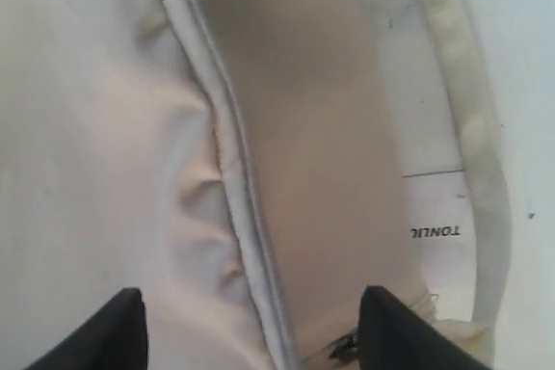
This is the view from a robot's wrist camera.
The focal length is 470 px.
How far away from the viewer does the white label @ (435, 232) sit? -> 27.9 centimeters
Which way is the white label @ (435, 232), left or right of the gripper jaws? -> Right
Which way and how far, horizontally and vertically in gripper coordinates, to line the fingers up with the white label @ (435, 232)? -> Right by 10.9 centimeters, down by 4.6 centimeters
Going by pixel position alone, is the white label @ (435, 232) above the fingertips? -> Yes
